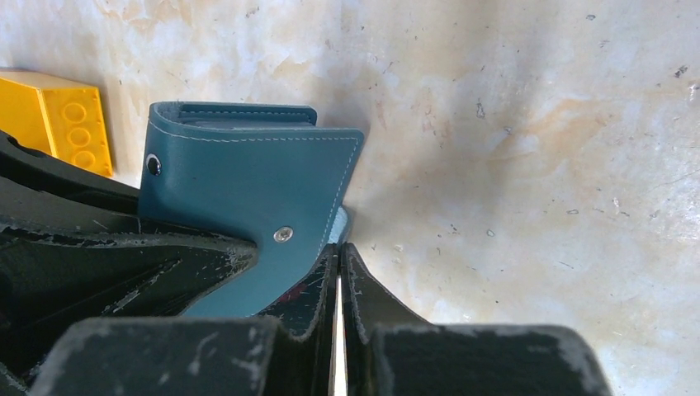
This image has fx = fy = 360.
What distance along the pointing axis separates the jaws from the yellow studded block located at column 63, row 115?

I'd say 10.8 cm.

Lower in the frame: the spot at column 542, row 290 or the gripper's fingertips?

In the frame, the spot at column 542, row 290 appears lower than the gripper's fingertips.

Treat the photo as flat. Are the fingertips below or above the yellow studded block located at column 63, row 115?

The fingertips appear below the yellow studded block located at column 63, row 115 in the photo.

